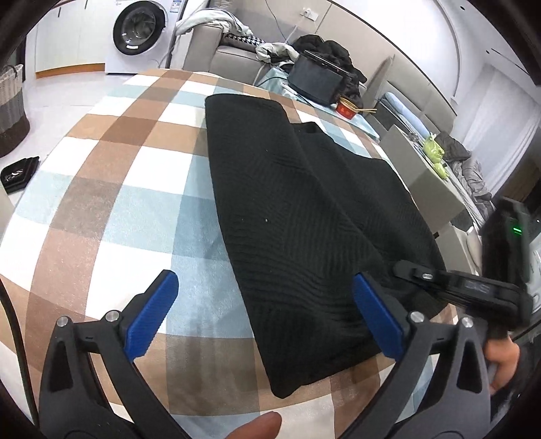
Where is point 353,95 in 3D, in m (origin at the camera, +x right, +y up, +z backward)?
(0.680, 0.908, -1.327)

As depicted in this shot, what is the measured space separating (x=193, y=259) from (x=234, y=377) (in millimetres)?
109

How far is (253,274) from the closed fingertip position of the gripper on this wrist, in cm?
3.6

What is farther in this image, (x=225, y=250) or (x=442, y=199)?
(x=442, y=199)

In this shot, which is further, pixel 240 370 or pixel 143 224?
pixel 143 224

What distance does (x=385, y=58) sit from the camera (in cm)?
186.1

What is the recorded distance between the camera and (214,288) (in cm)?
16.9

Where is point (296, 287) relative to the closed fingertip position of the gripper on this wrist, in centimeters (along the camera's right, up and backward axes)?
(2.6, -2.6, -3.2)

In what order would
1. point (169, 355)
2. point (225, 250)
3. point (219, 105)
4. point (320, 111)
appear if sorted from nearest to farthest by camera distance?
point (169, 355) < point (225, 250) < point (219, 105) < point (320, 111)

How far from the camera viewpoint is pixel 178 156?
0.244 metres

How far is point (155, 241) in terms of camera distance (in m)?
0.171

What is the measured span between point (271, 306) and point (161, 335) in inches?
3.53

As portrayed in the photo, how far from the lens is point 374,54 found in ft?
6.023

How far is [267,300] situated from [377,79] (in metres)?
3.102

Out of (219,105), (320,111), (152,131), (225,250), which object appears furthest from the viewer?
(320,111)

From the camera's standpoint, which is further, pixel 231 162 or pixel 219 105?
pixel 219 105

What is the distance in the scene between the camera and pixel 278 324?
5.67 inches

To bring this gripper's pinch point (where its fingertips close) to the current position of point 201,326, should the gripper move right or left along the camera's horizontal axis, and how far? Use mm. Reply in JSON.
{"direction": "left", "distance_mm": 50}

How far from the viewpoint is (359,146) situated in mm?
576

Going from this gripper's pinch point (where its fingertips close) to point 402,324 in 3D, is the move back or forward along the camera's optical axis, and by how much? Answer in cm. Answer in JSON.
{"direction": "back", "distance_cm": 7.2}

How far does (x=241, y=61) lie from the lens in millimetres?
1314

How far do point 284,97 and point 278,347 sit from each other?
2.131 ft

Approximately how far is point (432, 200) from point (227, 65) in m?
1.672

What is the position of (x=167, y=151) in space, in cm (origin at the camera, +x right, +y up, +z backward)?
(-12.5, 8.1, -24.2)

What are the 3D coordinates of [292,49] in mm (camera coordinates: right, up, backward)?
(225, 1322, -1301)

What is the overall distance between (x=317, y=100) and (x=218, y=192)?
106.6 cm

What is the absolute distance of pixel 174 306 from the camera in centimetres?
14.5
